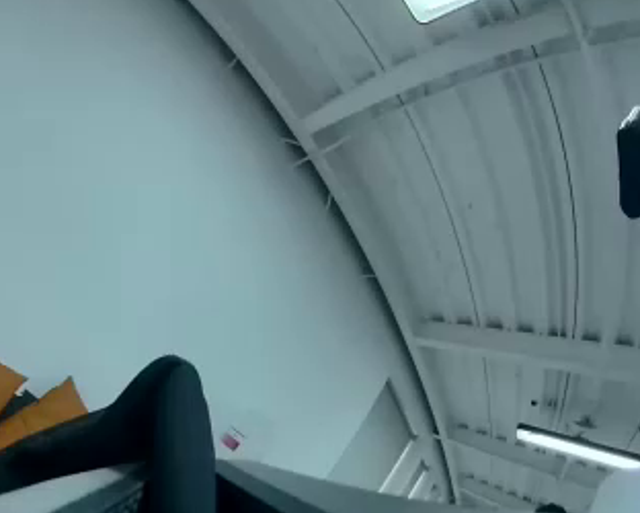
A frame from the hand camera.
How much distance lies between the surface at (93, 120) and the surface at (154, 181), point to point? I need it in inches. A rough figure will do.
18
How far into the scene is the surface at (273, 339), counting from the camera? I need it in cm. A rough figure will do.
204
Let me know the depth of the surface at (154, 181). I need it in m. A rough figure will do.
1.51
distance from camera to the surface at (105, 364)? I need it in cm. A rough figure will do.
118
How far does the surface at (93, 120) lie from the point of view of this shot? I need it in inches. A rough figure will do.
50
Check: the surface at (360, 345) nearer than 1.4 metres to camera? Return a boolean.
false
